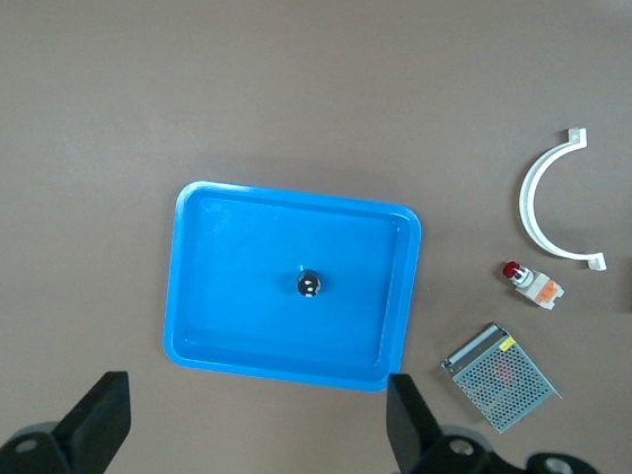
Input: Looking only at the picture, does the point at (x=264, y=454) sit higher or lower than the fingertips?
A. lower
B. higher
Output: A.
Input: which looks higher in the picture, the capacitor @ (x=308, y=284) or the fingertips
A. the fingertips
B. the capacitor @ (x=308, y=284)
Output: B.
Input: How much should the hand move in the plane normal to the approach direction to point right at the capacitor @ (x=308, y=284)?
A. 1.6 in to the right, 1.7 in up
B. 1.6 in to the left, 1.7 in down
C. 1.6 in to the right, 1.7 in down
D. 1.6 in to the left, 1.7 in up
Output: C.
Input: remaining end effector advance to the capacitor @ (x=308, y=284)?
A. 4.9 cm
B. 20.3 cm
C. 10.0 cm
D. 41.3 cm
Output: D.
